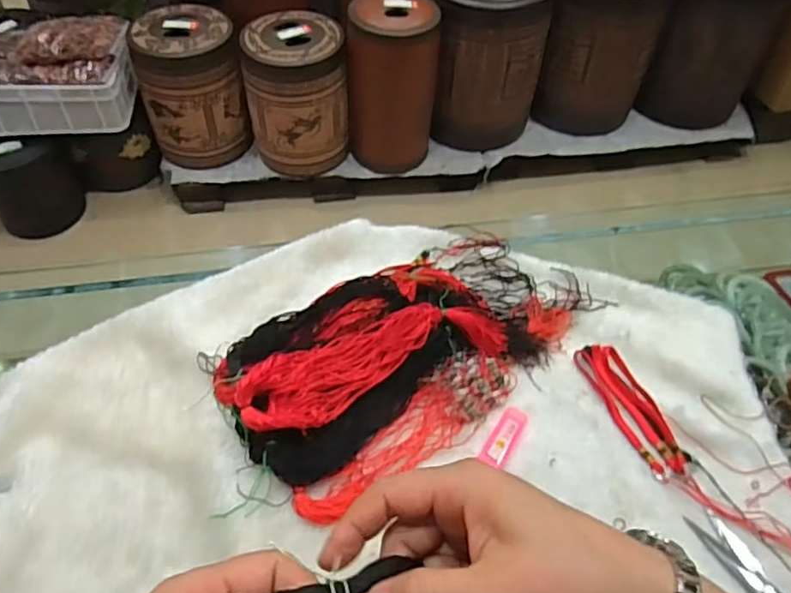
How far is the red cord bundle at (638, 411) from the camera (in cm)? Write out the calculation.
Edges: (585, 346), (681, 475)
Physical size ~ 15.7 cm
Size in pixels = sqrt((681 - 585)**2 + (475 - 346)**2) = 161 px
Focal length ~ 600 px
Distance = focal length * physical size / size in pixels = 600 * 15.7 / 161 = 58.5 cm
